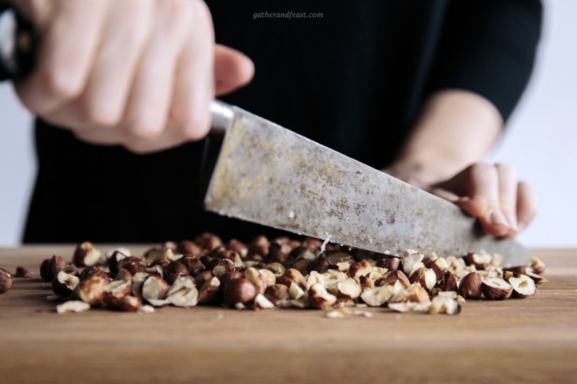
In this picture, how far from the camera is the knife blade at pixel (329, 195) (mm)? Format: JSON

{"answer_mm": 454}

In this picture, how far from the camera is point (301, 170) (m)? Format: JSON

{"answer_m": 0.441}

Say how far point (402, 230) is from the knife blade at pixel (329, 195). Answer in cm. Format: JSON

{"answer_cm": 6.2}

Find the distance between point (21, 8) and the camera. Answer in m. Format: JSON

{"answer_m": 0.348}

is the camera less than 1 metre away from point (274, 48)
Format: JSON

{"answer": true}

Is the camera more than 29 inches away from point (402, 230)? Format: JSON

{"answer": false}

